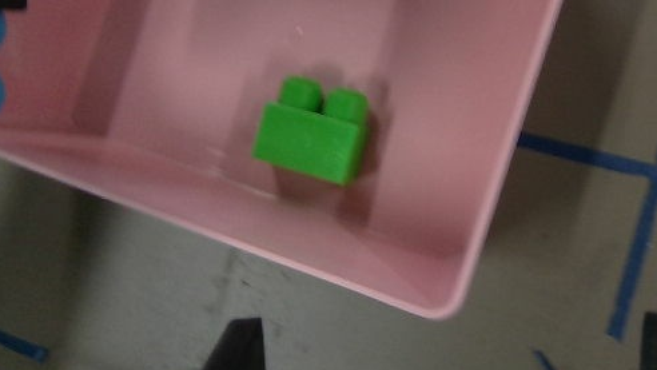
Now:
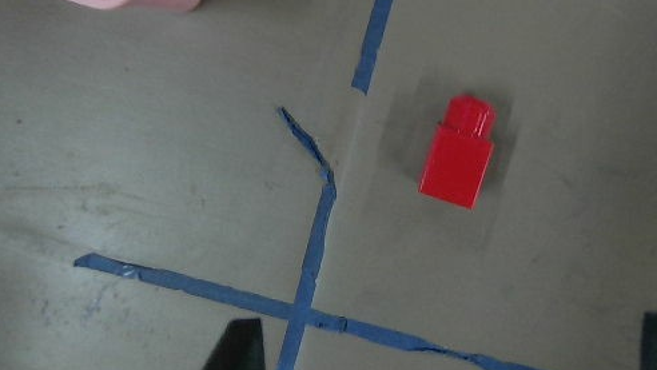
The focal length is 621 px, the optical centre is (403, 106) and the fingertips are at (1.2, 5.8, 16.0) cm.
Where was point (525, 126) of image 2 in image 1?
out of view
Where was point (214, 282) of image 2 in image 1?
out of view
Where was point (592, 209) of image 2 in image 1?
out of view
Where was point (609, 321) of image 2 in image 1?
out of view
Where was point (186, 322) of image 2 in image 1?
out of view
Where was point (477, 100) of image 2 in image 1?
out of view
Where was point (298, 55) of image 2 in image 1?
[554, 302]
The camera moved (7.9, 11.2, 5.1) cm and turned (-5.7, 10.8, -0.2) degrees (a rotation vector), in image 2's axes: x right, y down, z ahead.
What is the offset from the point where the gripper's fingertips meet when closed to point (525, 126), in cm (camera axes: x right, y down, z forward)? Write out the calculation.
Same point in image 1: out of view, so can't triangulate
Depth by eye: about 35.8 cm
Right of the camera = (x - centre x) * depth / focal length = (525 - 403) * 35.8 / 621 = 7.0 cm
Down from the camera = (y - centre y) * depth / focal length = (126 - 106) * 35.8 / 621 = 1.2 cm
From the fingertips = (right, down, depth) - fingertips = (7.0, 1.2, 35.8) - (1.2, 5.8, 16.0) = (5.8, -4.6, 19.8) cm
Between the fingers? no
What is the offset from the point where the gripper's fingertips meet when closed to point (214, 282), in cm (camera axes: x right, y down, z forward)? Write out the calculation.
Same point in image 1: out of view, so can't triangulate
Depth by eye: about 36.2 cm
Right of the camera = (x - centre x) * depth / focal length = (214 - 403) * 36.2 / 621 = -11.0 cm
Down from the camera = (y - centre y) * depth / focal length = (282 - 106) * 36.2 / 621 = 10.3 cm
From the fingertips = (right, down, depth) - fingertips = (-11.0, 10.3, 36.2) - (1.2, 5.8, 16.0) = (-12.2, 4.5, 20.2) cm
Between the fingers? no
